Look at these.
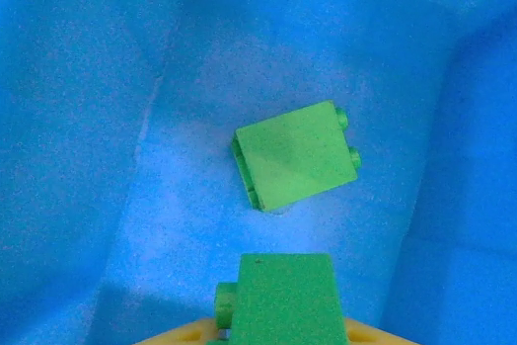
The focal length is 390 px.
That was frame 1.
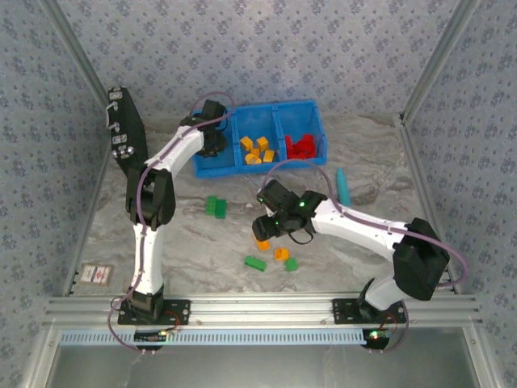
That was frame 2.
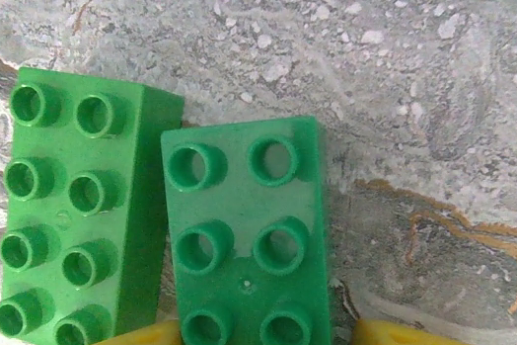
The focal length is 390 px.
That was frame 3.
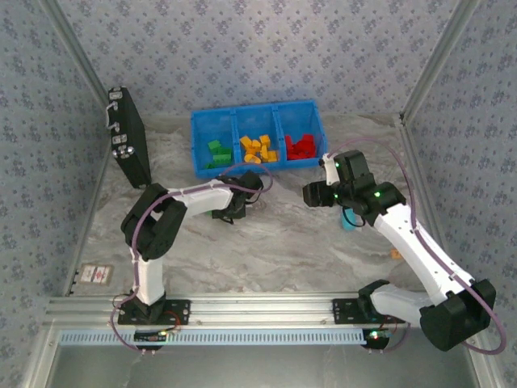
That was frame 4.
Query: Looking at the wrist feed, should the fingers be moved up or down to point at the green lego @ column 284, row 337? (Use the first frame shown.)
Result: Up
